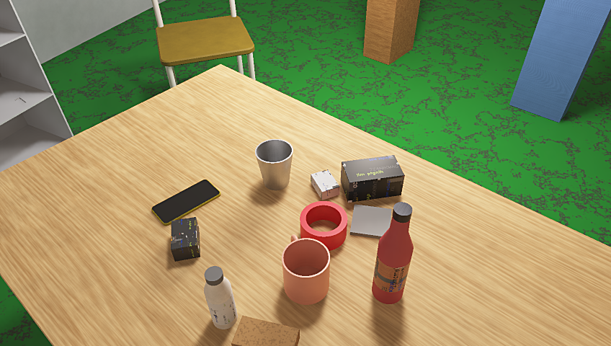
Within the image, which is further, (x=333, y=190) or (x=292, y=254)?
(x=333, y=190)

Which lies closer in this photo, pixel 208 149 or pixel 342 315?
pixel 342 315

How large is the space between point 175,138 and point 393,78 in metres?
1.816

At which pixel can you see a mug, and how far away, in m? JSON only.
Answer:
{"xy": [305, 264], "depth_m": 0.889}

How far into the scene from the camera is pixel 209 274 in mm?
720

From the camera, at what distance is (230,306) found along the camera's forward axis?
76.4 cm

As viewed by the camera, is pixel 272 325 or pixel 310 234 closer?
pixel 272 325

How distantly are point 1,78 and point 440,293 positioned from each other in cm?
190.0

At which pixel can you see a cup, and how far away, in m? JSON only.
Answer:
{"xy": [274, 171], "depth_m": 1.009}

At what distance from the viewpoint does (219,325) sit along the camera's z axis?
79.0 centimetres

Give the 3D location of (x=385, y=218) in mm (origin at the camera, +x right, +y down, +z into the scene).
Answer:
(178, 102, 978)

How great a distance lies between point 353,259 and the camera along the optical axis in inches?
35.73

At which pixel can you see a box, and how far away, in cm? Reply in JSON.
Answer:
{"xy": [372, 178], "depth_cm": 99.5}

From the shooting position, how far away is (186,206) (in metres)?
1.017

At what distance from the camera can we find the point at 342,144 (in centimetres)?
119.3

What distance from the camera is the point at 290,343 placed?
743mm

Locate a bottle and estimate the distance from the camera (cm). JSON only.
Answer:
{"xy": [220, 298], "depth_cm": 73.3}

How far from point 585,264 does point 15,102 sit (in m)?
1.902

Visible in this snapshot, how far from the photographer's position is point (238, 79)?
1.460 metres

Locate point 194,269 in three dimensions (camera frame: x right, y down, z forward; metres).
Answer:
(-0.226, 0.197, 0.896)

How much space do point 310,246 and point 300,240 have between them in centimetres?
2.7
